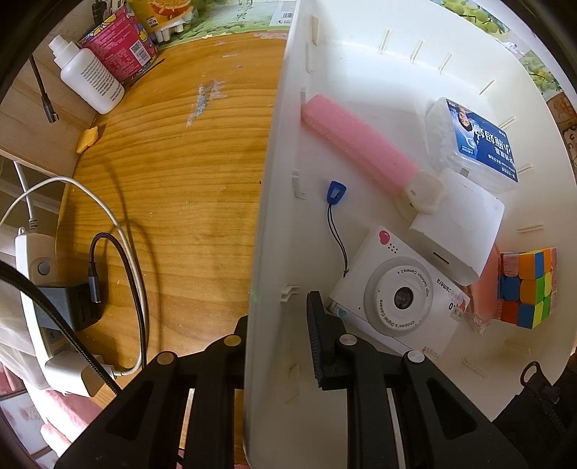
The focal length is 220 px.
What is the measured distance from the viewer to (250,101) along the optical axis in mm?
153

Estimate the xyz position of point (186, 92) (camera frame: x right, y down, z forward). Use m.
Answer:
(-0.095, -0.140, 0.157)

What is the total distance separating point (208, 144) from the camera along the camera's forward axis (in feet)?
0.49

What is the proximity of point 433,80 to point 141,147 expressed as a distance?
299 mm

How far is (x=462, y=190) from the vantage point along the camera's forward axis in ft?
0.34

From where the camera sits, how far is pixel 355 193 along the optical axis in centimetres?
13.7

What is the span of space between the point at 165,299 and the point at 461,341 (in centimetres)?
23.0

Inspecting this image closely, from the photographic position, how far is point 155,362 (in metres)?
0.06

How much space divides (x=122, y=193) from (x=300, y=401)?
0.22 meters

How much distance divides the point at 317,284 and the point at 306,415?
0.10 meters

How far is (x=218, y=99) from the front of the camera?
15.4 centimetres

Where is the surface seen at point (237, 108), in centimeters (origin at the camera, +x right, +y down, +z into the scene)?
(-4.1, -10.7, 15.2)

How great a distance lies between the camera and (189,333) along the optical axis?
0.14 meters

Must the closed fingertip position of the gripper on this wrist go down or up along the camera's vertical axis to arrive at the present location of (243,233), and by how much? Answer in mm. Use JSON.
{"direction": "up", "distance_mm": 40}

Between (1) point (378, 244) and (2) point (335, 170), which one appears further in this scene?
(2) point (335, 170)

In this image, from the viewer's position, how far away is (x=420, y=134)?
0.14m

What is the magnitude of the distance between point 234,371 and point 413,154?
0.18 m

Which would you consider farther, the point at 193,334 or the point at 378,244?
the point at 193,334

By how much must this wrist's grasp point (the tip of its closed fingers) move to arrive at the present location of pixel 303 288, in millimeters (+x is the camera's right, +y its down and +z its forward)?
(9, -6, 3)

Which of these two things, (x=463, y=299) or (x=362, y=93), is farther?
(x=362, y=93)

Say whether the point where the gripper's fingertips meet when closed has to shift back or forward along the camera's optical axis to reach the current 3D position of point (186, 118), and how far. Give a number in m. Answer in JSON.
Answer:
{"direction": "forward", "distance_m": 0.023}

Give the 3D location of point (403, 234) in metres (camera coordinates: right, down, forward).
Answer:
(0.077, -0.005, 0.134)

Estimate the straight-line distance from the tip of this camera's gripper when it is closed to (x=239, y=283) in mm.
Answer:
34

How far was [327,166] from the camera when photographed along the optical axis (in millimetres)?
140

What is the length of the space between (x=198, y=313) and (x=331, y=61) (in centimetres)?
24.0
